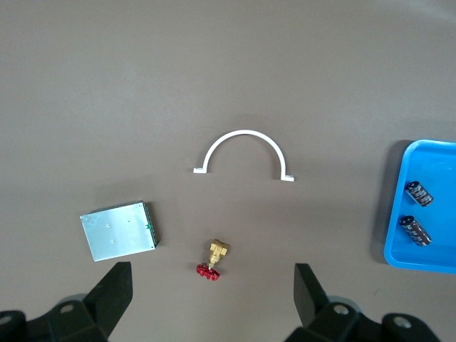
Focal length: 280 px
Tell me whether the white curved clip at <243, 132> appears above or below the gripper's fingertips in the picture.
above

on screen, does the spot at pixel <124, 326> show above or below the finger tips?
below

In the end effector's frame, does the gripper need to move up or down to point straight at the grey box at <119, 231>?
down

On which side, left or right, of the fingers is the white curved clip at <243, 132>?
right

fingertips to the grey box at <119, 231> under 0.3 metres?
no

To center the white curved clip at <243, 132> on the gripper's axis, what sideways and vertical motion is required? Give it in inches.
right 1.4 inches; up 4.3 inches

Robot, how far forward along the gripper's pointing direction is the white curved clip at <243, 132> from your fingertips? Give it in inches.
14.9 inches

